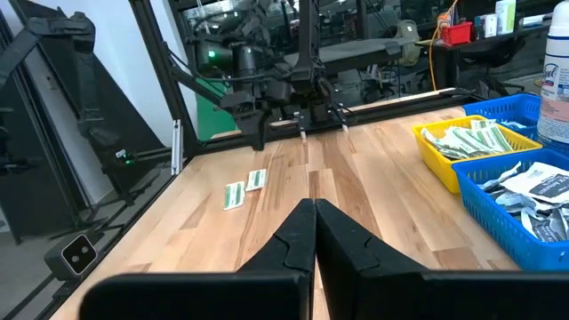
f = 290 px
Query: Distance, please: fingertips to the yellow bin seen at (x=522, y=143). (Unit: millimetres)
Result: About 394mm
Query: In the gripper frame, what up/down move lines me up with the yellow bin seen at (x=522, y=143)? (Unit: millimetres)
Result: 54mm down
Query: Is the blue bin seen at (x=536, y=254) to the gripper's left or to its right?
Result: Right
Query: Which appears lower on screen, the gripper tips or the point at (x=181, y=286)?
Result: The point at (x=181, y=286)
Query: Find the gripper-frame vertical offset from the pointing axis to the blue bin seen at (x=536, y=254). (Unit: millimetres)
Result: 96mm down
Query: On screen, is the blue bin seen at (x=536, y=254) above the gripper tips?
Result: No
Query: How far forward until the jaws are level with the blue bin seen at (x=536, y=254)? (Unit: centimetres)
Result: About 9.3cm
